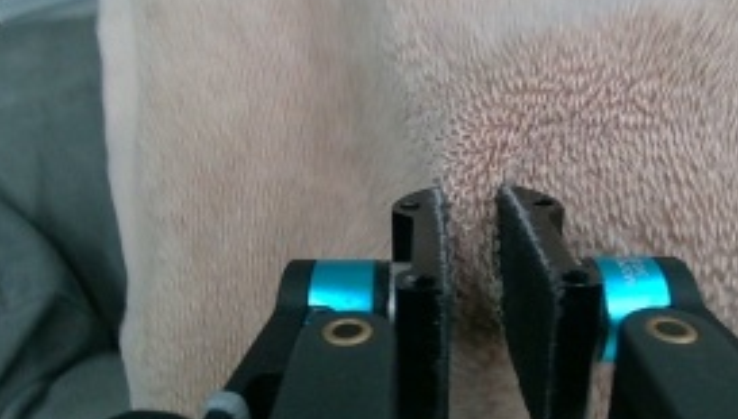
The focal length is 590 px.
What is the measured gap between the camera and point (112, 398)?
274 mm

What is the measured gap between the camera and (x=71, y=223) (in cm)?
31.4

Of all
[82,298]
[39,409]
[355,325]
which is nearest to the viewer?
[355,325]

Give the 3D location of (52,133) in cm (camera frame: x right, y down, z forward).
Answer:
(-16.6, -4.0, 32.1)

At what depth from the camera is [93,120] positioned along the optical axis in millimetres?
325

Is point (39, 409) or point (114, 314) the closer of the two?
point (39, 409)

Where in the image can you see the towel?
[674, 95]

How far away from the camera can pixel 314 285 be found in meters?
0.08

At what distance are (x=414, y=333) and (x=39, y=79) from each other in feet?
1.06

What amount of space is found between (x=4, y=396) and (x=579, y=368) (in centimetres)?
26.9

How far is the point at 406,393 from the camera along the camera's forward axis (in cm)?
8.0

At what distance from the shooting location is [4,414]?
255 millimetres

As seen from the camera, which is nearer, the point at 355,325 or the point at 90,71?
the point at 355,325

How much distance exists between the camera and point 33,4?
124.7 centimetres

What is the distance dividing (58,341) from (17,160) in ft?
0.32

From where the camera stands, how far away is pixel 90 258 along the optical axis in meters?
0.32

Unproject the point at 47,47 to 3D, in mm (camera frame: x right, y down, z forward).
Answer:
(-179, -91, 341)

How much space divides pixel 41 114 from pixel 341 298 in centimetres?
30.3
